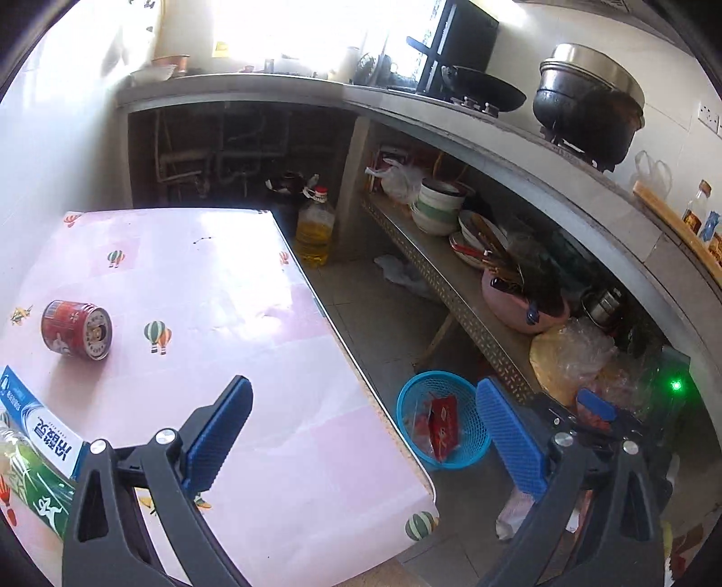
Need depth of pixel (256, 219) from the camera. 0.492 meters
Need depth of pixel (520, 186) from the camera. 0.418 meters
Need depth of pixel (397, 81) from the camera. 1.057 meters
Need depth of pixel (477, 427) from the camera. 0.603 meters
Need depth of pixel (386, 278) from the camera. 1.239 meters
Need depth of pixel (295, 105) from the camera. 1.089 meters
Depth reading at pixel (170, 160)? 1.115 meters
Pixel (295, 105) from pixel (520, 186), distance? 1.180 meters
